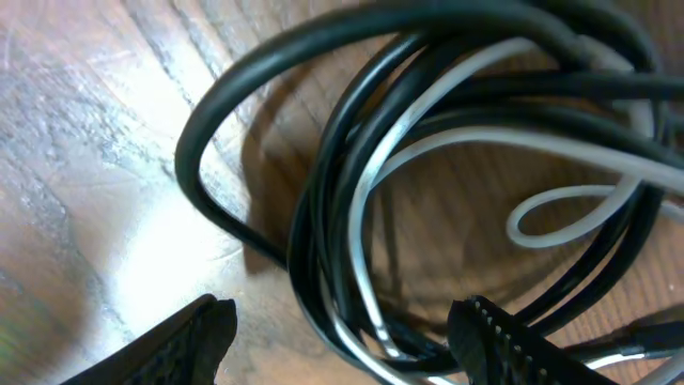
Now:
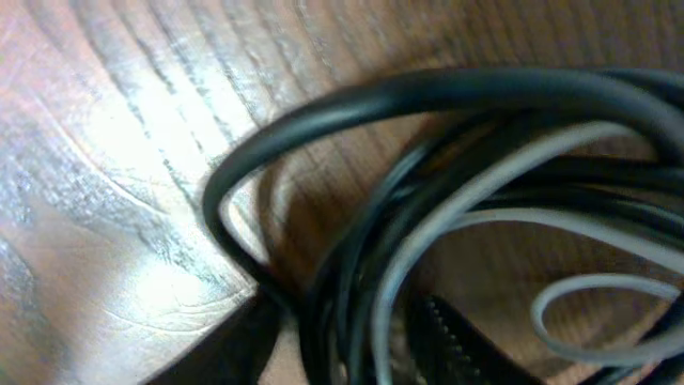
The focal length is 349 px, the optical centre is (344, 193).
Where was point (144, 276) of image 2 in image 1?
[170, 208]
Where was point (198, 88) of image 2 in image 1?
[212, 20]
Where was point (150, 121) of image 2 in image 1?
[169, 55]
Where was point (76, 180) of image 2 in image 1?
[103, 117]
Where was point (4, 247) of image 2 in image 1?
[40, 187]
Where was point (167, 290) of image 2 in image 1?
[192, 221]
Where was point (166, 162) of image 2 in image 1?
[185, 94]
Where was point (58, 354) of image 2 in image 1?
[95, 289]
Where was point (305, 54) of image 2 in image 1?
out of view
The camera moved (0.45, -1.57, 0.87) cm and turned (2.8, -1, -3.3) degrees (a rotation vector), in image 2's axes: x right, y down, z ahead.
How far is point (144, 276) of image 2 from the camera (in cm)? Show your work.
In image 1: (170, 208)
Lens distortion: small
Without the rotation = (170, 208) rotated by (-2.8, 1, 3.3) degrees = (176, 215)
Parallax in y = 215 - 276 = -61 px
Pixels from centre = 215 - 193 = 22 px
Depth = (focal length * move down - pixels from centre * move ahead) / parallax = (349 * (-1.57) - 22 * 0.87) / (-61) = (-547.93 - 19.14) / (-61) = -567.07 / (-61) = 9.3 cm
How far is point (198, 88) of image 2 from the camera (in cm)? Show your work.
In image 1: (212, 20)
Lens distortion: small
Without the rotation = (212, 20) rotated by (-2.8, 1, 3.3) degrees = (231, 35)
Parallax in y = 35 - 88 = -53 px
Pixels from centre = 35 - 193 = -158 px
Depth = (focal length * move down - pixels from centre * move ahead) / parallax = (349 * (-1.57) - (-158) * 0.87) / (-53) = (-547.93 - (-137.46)) / (-53) = -410.47 / (-53) = 7.7 cm
